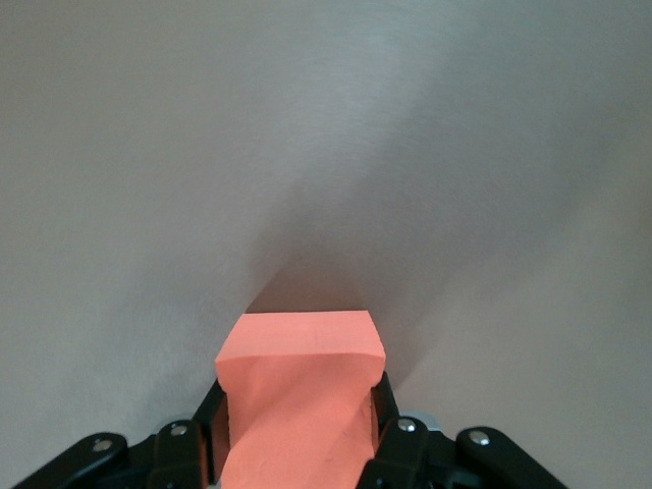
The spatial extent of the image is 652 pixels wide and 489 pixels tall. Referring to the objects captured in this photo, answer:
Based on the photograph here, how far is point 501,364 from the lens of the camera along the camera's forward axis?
20.4cm

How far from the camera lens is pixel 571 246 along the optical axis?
198 mm

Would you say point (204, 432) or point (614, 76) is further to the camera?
point (614, 76)

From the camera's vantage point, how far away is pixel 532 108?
190 mm

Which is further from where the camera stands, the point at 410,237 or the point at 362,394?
the point at 410,237

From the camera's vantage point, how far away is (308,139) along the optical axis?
18.8 centimetres

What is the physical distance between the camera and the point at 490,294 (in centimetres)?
20.0

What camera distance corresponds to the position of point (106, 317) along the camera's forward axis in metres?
0.195

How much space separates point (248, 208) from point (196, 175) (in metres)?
0.029

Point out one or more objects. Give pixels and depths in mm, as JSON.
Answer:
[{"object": "orange block", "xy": [301, 351], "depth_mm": 137}]

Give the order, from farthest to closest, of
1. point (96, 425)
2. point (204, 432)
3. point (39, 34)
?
1. point (96, 425)
2. point (39, 34)
3. point (204, 432)

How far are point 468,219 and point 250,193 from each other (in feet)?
0.353

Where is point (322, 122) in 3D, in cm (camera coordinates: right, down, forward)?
(-0.3, -5.9, 18.7)

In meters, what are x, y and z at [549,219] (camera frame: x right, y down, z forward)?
(0.111, -0.013, 0.196)

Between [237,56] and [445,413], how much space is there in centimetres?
20.6

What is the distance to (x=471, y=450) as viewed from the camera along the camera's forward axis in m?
0.101

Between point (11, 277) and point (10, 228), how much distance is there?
24 millimetres

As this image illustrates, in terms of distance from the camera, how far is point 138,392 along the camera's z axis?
20.0 centimetres
